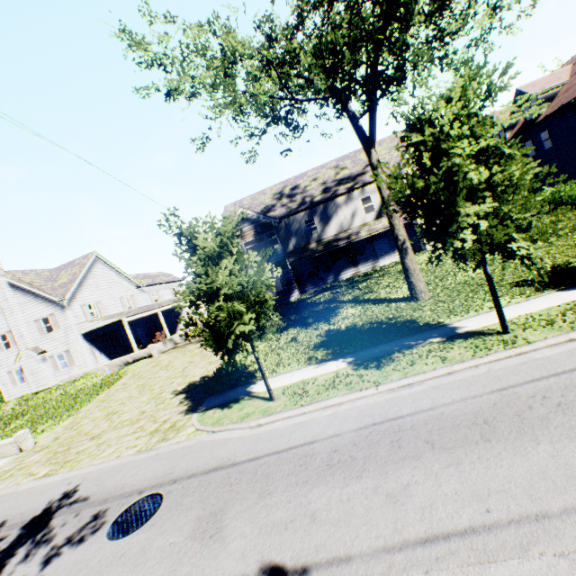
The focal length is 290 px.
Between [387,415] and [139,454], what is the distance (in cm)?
768

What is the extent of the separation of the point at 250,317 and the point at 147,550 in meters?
5.34

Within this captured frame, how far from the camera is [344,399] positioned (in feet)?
25.3

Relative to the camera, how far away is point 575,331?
6840mm

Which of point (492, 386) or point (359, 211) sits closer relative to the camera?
point (492, 386)

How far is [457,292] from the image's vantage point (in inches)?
508

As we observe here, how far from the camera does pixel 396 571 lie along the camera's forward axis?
11.2 feet

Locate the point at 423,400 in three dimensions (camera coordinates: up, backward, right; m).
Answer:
(-2.56, -6.52, 3.07)

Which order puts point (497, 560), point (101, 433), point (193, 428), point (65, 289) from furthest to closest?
point (65, 289) > point (101, 433) > point (193, 428) > point (497, 560)

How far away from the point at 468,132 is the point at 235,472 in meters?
9.17

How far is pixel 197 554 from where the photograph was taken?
4.64 m

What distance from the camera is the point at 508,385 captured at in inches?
235

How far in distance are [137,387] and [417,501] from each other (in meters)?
17.2

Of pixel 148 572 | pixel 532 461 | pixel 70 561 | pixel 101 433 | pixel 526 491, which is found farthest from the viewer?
pixel 101 433

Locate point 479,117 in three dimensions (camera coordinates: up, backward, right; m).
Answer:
(4.05, -6.84, 4.54)

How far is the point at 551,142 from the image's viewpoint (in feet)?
78.7

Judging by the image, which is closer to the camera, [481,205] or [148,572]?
[148,572]

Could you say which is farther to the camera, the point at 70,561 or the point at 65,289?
the point at 65,289

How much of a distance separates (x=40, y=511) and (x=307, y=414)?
762cm

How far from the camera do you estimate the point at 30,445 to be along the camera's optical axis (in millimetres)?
13938

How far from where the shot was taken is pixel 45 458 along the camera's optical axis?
1170 centimetres

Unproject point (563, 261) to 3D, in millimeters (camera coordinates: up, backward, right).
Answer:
(1086, -11781, 11284)

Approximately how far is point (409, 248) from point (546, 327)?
6646 mm
